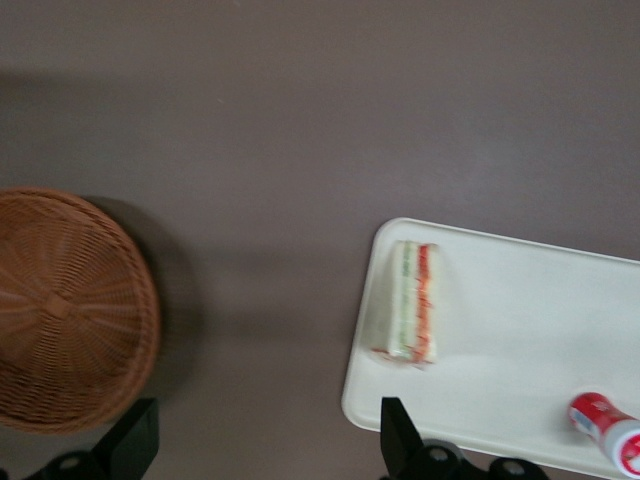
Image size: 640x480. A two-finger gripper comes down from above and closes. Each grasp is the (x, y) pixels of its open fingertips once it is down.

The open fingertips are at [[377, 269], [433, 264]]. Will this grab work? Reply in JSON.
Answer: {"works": false, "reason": "slips"}

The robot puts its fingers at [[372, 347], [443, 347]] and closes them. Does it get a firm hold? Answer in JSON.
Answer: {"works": true}

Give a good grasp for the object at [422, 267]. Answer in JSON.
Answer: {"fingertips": [[383, 302], [439, 307]]}

